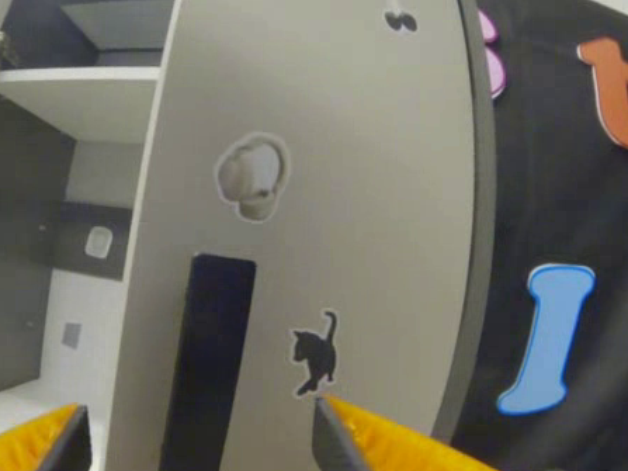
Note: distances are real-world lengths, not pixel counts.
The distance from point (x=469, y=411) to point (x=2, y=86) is 906 millimeters.
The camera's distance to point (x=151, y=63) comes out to 628 millimeters.
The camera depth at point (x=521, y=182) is 737 millimeters.
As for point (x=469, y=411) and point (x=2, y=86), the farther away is point (x=469, y=411).
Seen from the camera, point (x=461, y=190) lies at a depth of 355 millimeters.
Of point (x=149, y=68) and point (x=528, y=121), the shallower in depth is point (x=149, y=68).
